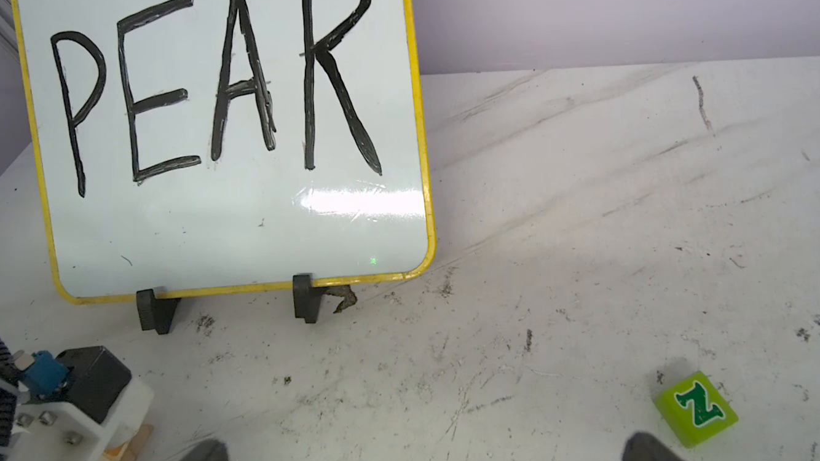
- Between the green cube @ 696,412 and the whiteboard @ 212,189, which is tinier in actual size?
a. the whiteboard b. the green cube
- b. the green cube
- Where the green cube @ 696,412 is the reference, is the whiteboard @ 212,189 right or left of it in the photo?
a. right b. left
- b. left
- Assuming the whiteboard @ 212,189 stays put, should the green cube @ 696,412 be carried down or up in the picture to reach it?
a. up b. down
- a. up
